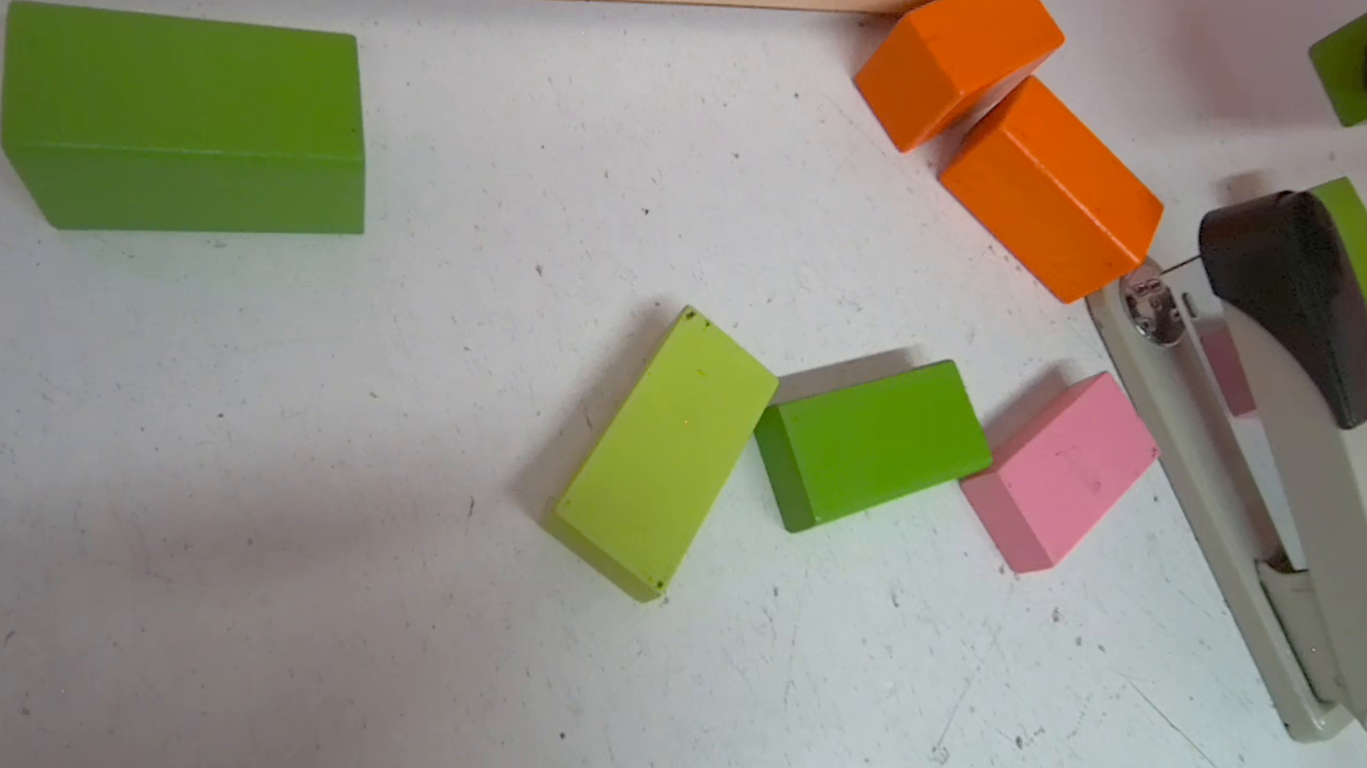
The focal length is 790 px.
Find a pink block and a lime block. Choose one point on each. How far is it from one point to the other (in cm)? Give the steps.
Pink block: pixel (1059, 471), depth ≈ 21.7 cm
Lime block: pixel (664, 453), depth ≈ 17.7 cm
Gap in the image plane ≈ 10.9 cm
Depth gap = 21.7 - 17.7 = 4.0 cm
Total distance = sqrt(gap in the image plane^2 + depth gap^2) = sqrt(10.9^2 + 4.0^2) = 11.6 cm
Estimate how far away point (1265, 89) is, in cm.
34.7
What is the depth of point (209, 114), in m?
0.15
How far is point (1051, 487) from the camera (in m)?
0.21
